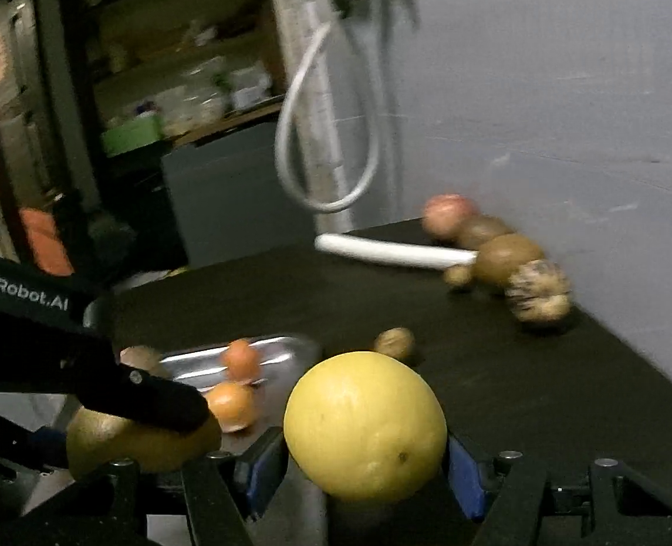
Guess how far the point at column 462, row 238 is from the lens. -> Roughly 17.5 in.
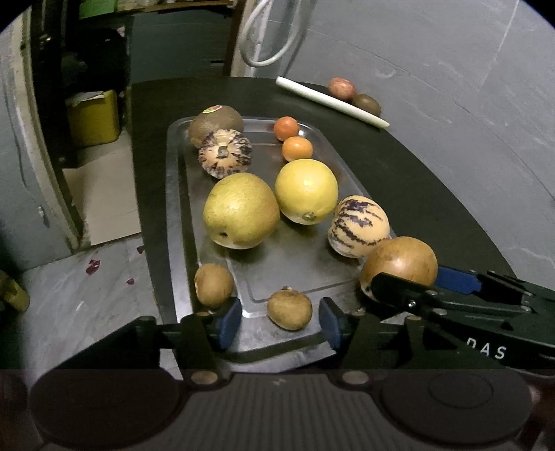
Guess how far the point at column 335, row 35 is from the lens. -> Roughly 19.9 in.
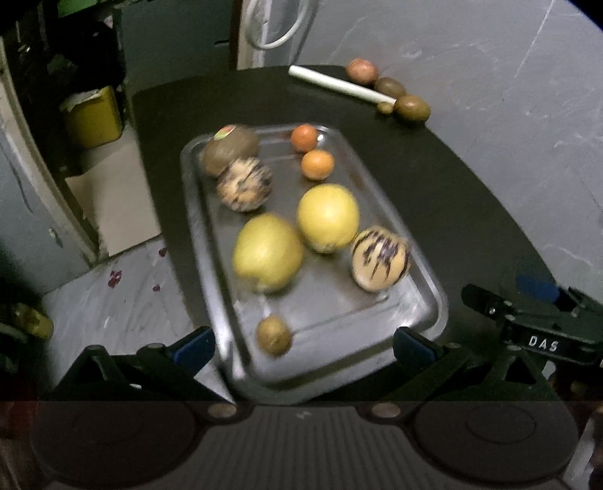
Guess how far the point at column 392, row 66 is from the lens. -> Roughly 17.8 in.
